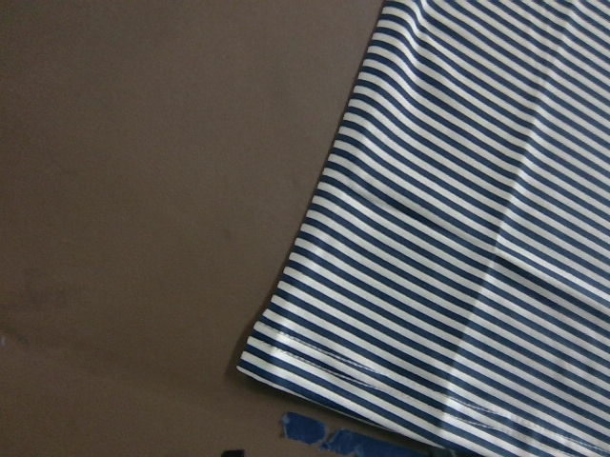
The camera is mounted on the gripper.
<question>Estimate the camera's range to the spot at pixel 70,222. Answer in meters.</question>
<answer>0.167</answer>
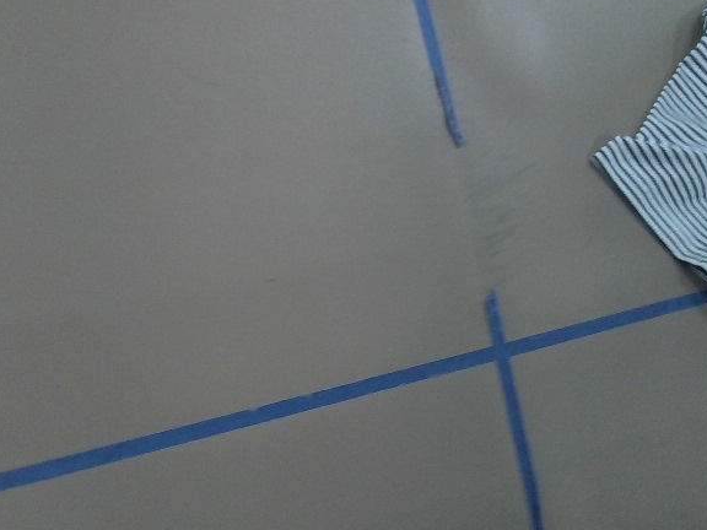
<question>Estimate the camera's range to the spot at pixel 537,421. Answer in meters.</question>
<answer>0.394</answer>
